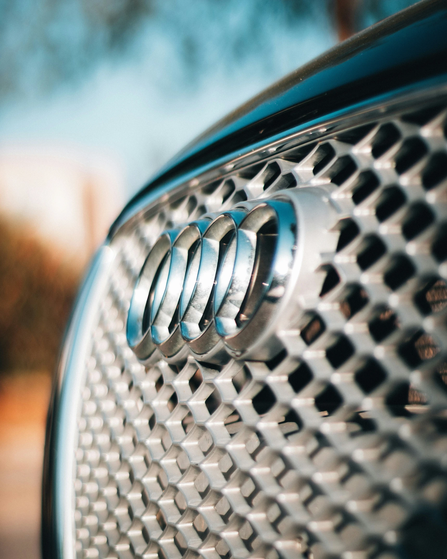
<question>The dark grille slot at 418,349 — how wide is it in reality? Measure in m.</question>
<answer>0.023 m.</answer>
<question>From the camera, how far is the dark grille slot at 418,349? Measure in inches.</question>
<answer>17.7 in.</answer>
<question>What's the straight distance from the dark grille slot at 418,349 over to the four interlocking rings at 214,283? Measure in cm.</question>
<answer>14.1 cm.</answer>
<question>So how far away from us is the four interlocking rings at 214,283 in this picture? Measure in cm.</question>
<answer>48.3 cm.</answer>
